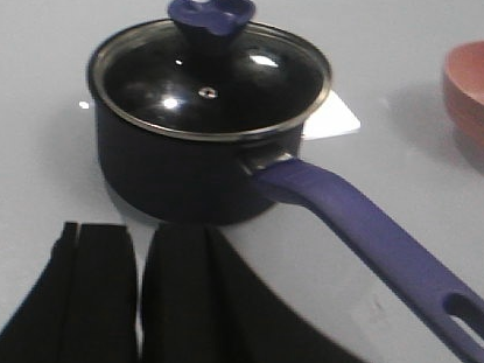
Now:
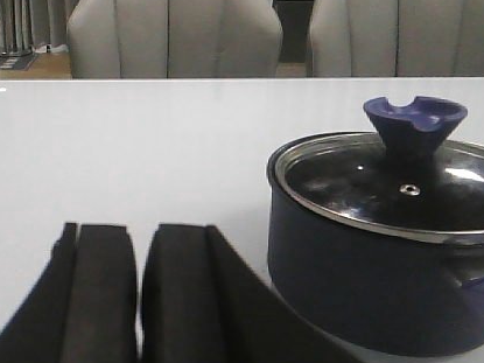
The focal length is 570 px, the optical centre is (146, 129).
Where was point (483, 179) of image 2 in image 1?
[274, 63]
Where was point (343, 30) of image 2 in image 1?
out of view
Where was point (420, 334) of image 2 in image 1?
[222, 209]
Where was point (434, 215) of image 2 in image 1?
[229, 115]
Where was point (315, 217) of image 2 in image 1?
[131, 126]
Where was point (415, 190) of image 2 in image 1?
[213, 93]
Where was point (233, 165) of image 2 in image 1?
[63, 47]
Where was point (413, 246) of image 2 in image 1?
[211, 147]
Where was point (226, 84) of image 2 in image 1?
out of view
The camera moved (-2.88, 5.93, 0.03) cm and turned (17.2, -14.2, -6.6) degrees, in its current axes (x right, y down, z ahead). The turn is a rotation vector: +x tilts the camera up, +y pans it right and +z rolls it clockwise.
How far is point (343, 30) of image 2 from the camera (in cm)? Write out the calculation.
Match in image 1: out of view, so can't triangulate
Estimated depth: about 127.2 cm
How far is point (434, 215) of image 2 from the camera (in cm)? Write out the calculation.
Match in image 1: (229, 115)
Lens distortion: small
Without the rotation = (229, 115) rotated by (-17.2, 14.2, 6.6) degrees = (380, 316)
Parallax in y = 316 - 215 = 101 px
Pixels from centre = 316 - 129 = 187 px
Depth = (focal length * move down - pixels from centre * move ahead) / parallax = (570 * 5.93 - 187 * 0.03) / 101 = (3380.1 - 5.61) / 101 = 3374.49 / 101 = 33.4 cm
